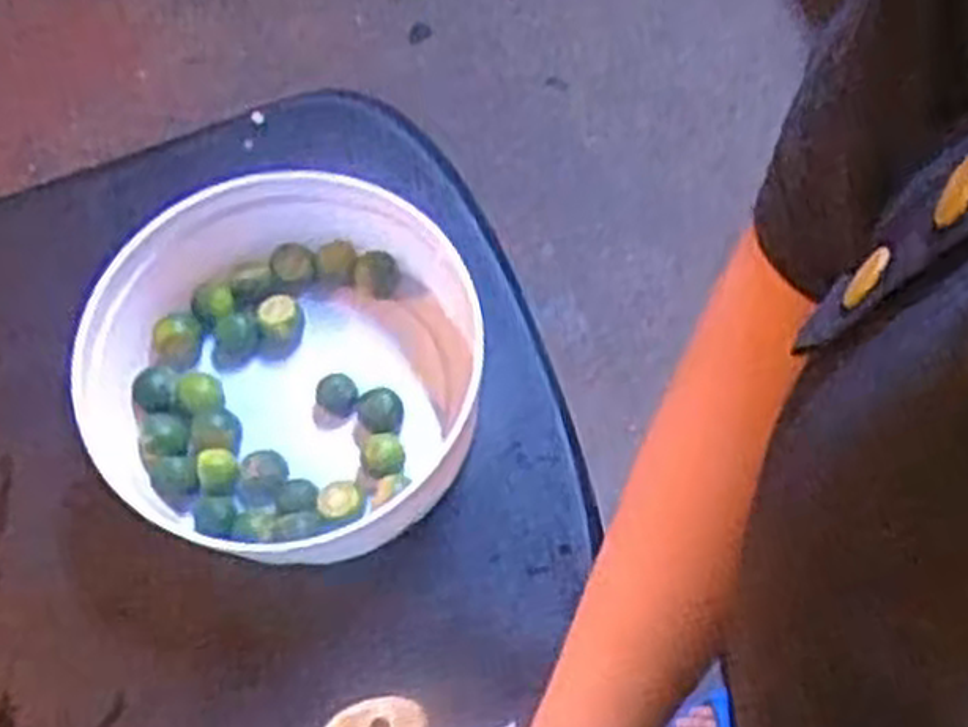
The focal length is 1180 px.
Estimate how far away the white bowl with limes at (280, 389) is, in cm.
65.1
